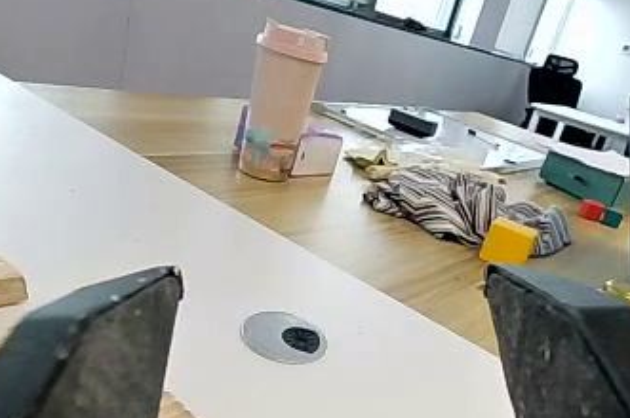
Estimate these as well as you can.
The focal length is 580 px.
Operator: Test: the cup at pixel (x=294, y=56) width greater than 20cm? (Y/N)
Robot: N.
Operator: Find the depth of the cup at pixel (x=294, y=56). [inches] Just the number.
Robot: 26.7
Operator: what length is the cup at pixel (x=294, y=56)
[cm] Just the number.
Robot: 18.3
